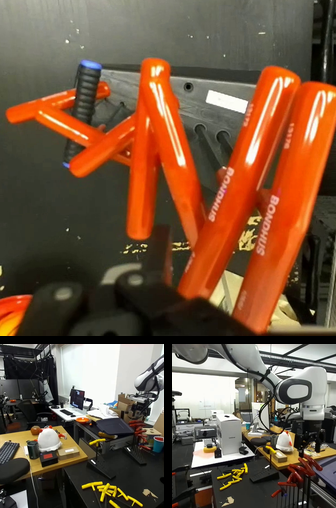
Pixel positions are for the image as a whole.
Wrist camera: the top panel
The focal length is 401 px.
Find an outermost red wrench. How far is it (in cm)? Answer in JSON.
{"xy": [293, 203], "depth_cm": 16.6}
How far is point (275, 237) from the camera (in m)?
0.17
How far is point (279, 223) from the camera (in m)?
0.17
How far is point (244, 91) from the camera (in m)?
0.41
